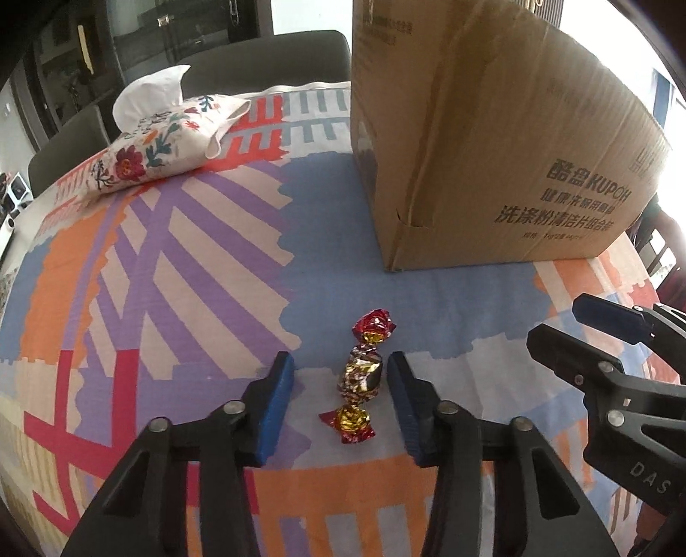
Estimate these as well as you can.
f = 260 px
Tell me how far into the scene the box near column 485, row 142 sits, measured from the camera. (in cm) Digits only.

7.2

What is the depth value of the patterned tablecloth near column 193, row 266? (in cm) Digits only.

15.7

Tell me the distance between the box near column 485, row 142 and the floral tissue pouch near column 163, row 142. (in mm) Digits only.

253

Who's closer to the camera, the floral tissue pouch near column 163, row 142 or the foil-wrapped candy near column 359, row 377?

foil-wrapped candy

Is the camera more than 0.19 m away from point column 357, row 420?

nope

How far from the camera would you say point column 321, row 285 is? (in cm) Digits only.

14.9

